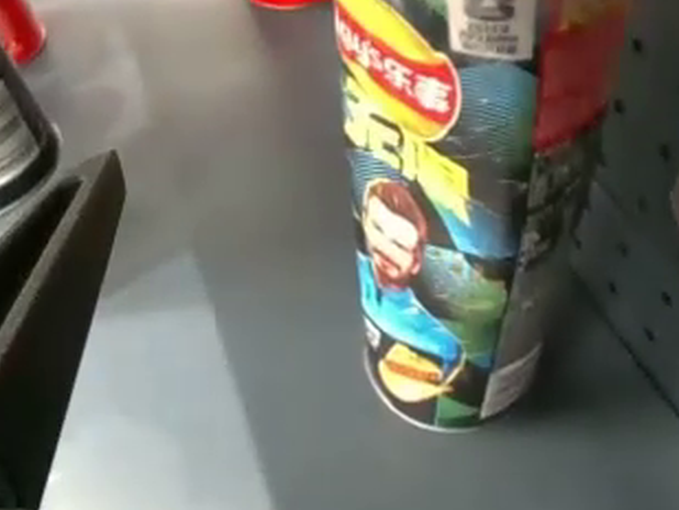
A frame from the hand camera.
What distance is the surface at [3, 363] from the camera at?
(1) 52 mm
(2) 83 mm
(2) 83 mm
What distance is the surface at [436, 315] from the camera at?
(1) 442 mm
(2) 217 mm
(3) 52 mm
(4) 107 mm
(2) 217 mm
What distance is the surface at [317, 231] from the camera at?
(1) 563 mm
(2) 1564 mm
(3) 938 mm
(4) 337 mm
(4) 337 mm
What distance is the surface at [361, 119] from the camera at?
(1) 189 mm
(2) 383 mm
(1) 189 mm
